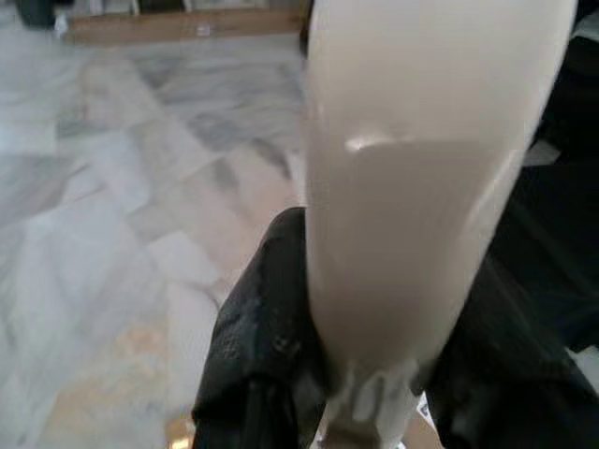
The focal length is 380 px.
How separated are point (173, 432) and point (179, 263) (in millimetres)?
378

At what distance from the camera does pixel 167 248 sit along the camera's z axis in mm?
961

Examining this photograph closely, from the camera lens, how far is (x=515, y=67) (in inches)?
2.89

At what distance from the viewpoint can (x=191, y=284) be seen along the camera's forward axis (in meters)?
0.90

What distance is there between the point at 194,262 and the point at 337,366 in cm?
91.9

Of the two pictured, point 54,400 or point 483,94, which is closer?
point 483,94

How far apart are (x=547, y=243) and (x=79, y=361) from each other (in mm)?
1030

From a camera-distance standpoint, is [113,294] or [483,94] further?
[113,294]

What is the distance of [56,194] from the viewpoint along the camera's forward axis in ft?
3.40

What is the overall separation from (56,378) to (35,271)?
26.8 cm

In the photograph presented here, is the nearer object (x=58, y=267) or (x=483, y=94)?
(x=483, y=94)

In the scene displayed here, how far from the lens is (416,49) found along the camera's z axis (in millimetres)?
74

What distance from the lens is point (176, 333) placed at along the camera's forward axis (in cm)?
83.0

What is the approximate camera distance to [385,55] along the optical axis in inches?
2.98

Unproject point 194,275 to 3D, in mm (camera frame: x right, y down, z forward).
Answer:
(-258, 137, 921)

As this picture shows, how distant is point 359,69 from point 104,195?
1.12m

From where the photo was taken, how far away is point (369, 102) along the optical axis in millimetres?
79

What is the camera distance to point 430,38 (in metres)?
0.07

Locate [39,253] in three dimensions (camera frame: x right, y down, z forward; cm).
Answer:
(-62.9, 8.5, 91.2)

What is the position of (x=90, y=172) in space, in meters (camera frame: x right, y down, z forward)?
(-0.613, -0.135, 1.104)
